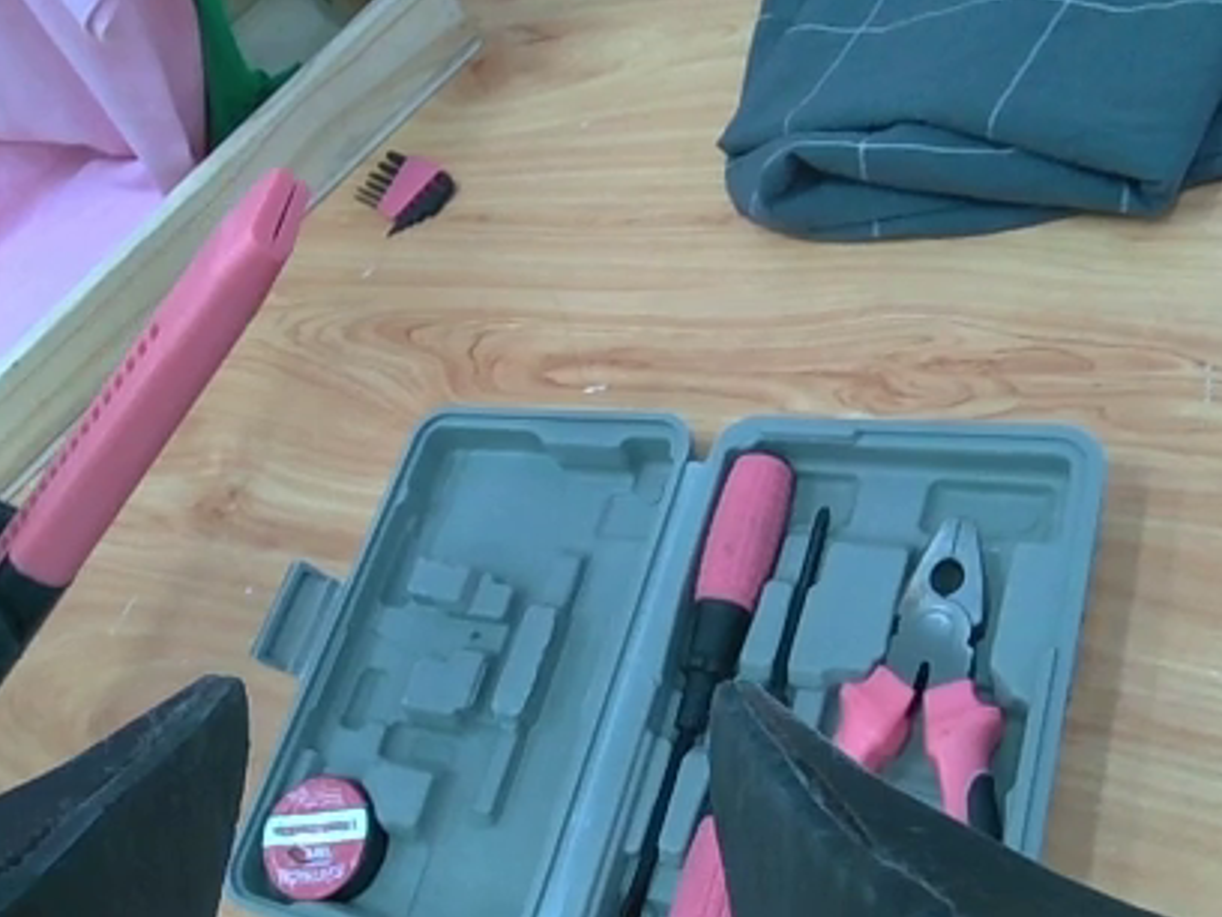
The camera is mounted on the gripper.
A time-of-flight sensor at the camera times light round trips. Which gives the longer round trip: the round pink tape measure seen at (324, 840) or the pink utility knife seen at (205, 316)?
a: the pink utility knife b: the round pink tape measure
b
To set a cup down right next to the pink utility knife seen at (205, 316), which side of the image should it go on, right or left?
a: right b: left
b
